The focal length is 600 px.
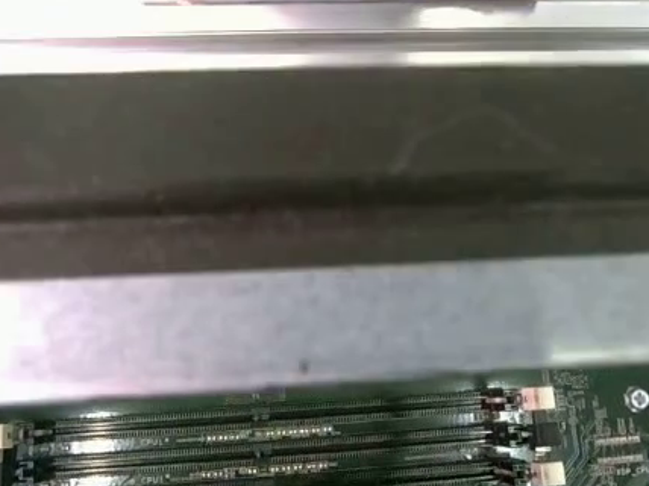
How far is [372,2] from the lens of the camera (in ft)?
0.80

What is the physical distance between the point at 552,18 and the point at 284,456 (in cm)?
20.3

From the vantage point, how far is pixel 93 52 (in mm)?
225

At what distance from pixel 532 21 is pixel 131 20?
0.523 feet

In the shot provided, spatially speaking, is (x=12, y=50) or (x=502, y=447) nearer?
(x=502, y=447)

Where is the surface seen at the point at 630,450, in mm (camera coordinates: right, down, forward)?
(96, 65, 185)

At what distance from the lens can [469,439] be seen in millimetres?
178

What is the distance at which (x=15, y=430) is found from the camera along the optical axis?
15.5cm

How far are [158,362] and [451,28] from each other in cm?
19.9

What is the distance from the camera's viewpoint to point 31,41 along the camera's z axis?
0.22 meters

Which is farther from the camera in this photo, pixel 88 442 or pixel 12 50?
pixel 12 50

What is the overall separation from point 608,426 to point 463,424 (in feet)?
0.16

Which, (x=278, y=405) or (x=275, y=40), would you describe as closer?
(x=278, y=405)

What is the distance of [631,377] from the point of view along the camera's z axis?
19.1 cm

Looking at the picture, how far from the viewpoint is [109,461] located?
16.7cm

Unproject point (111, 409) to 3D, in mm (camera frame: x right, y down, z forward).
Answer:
(-62, 48, 169)

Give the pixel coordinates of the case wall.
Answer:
(311, 212)

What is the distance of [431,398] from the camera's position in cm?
17.3
